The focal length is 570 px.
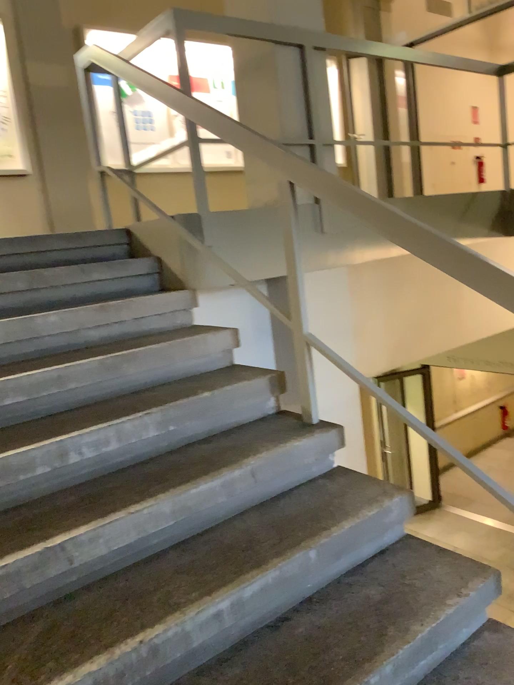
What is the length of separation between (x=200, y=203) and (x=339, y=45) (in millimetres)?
1363

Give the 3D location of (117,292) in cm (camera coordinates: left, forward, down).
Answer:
(65, 266, -20)

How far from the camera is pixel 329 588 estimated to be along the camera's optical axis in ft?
5.27

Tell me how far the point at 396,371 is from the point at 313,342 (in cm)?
247

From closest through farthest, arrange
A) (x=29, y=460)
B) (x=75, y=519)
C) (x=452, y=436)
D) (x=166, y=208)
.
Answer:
(x=75, y=519)
(x=29, y=460)
(x=166, y=208)
(x=452, y=436)

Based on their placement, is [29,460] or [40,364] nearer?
[29,460]

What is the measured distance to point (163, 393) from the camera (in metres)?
2.08

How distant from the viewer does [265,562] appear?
1.50 m

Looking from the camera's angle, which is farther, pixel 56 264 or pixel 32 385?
pixel 56 264

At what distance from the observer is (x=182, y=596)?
4.52 ft

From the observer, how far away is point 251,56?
296cm

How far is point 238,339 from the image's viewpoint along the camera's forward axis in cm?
334

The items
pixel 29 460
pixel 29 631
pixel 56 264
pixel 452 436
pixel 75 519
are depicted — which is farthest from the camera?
pixel 452 436

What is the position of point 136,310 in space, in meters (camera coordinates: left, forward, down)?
(0.50, 2.39, -0.10)

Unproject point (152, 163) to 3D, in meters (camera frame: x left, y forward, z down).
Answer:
(0.57, 3.17, -0.96)

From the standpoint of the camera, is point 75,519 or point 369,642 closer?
point 369,642

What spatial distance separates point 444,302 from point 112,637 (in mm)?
3817

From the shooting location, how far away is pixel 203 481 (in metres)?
1.67

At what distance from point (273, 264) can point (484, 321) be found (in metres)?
2.40

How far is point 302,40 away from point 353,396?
6.36 ft

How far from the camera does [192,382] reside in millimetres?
2205

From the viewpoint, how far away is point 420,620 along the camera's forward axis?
1.45 meters

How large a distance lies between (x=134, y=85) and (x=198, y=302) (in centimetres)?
109
